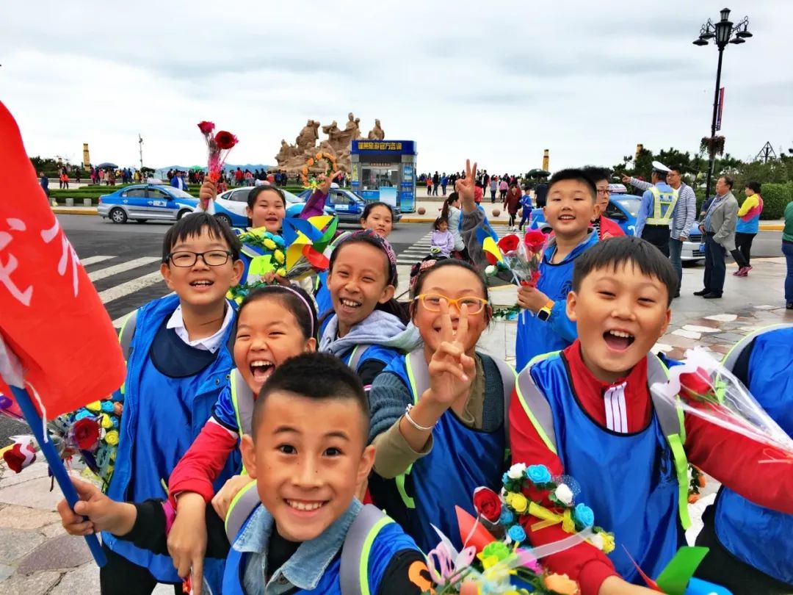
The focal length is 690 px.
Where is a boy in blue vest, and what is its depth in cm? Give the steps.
Pixel: (557, 266)
Endpoints: (521, 369), (581, 170)
Span in pixels = sqrt((581 - 521)^2 + (369 - 170)^2) = 208 px
Physical span: about 58.8 cm
Depth = focal length * physical span / span in pixels = 690 * 58.8 / 208 = 195.1 cm
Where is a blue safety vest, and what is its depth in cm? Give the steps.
Pixel: (164, 419)
Endpoints: (155, 576), (169, 295)
Span in pixels = sqrt((169 - 155)^2 + (576 - 295)^2) = 281 px
Physical span: about 58.5 cm
Depth = focal length * physical span / span in pixels = 690 * 58.5 / 281 = 143.6 cm
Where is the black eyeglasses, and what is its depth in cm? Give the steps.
Pixel: (205, 256)
Endpoints: (168, 259), (230, 255)
Span in pixels = sqrt((230 - 168)^2 + (259 - 255)^2) = 62 px
Physical span: about 14.0 cm
Depth = focal length * physical span / span in pixels = 690 * 14.0 / 62 = 155.8 cm
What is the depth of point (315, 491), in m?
1.038
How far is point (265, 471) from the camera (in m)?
1.051
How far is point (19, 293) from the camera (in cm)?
97.6
